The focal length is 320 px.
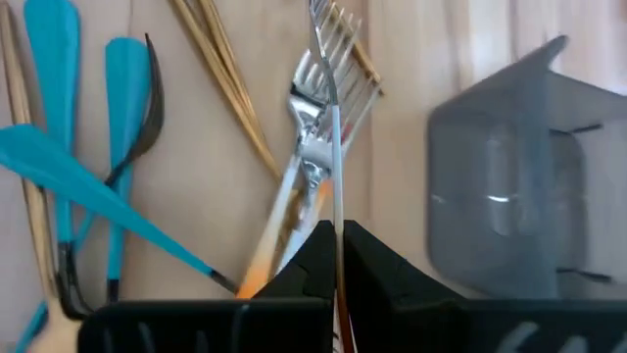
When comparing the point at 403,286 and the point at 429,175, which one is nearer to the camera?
the point at 403,286

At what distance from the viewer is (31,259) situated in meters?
0.131

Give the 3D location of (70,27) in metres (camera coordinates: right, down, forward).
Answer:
(-0.110, -0.068, 0.143)

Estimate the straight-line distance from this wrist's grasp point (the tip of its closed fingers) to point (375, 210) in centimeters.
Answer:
9.5

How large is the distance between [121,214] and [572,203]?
0.344 meters

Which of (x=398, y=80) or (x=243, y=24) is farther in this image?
(x=398, y=80)

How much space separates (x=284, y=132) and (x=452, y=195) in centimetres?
10.8

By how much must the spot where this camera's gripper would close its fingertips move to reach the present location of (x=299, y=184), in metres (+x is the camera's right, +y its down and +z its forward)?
(-0.018, -0.015, 0.069)

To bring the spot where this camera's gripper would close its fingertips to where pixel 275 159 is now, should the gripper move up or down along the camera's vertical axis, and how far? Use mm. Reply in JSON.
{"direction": "up", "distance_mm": 29}

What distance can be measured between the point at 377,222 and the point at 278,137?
8.1 centimetres

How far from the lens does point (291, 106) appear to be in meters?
0.182

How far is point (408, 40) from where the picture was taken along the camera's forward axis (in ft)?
0.726

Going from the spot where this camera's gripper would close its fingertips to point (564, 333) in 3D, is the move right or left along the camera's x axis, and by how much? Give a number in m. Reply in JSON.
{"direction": "right", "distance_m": 0.019}

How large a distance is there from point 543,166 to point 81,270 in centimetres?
20.6

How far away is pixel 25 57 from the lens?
13.6cm

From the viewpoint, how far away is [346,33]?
0.663 ft

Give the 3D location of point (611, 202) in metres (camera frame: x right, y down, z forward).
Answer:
(0.253, 0.021, 0.265)

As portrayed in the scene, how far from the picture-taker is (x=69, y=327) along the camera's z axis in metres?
0.122

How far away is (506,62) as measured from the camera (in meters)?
0.260

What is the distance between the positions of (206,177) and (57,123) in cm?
6.6

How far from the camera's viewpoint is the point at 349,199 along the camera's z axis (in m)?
0.193

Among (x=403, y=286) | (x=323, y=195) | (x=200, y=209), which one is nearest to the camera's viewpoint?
(x=403, y=286)

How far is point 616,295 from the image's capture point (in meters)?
0.240

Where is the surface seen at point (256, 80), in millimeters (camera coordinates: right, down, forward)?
(-31, -54, 177)

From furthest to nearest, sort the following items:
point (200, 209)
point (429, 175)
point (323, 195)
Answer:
point (429, 175), point (323, 195), point (200, 209)

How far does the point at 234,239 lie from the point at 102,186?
64 millimetres

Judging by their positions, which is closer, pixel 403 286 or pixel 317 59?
pixel 403 286
